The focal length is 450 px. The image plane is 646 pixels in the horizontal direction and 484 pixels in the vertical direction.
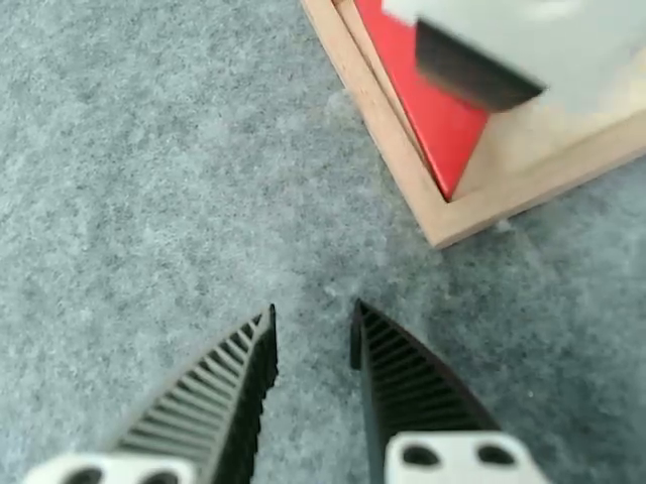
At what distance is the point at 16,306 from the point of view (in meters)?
0.176

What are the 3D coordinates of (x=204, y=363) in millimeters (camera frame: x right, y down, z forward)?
(-26, 27, 102)

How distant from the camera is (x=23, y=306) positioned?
0.575 ft

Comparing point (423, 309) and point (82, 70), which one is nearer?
point (423, 309)

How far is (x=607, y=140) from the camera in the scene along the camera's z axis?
0.427 feet

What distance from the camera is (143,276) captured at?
0.164m

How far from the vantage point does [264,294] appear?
0.493ft

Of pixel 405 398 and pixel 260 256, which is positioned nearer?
pixel 405 398

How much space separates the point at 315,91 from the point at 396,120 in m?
0.035

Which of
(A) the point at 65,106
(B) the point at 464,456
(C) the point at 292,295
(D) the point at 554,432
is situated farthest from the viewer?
(A) the point at 65,106

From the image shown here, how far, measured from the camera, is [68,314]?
0.169 metres

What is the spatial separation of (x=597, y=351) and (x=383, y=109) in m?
0.095

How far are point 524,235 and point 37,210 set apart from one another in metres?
0.183

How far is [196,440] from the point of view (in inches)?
3.18

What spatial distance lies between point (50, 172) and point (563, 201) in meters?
0.192

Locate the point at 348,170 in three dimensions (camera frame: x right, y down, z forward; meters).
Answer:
(0.009, -0.025, 0.154)

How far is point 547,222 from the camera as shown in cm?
13.3

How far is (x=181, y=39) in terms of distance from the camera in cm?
19.0

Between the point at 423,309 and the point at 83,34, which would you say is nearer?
the point at 423,309

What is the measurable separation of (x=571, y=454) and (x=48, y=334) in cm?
17.4

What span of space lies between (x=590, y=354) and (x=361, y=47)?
12.2cm

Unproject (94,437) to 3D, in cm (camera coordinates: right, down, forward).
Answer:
(-7.6, 6.4, 15.2)

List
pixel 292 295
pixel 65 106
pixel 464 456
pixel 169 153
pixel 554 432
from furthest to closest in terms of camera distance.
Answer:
pixel 65 106, pixel 169 153, pixel 292 295, pixel 554 432, pixel 464 456
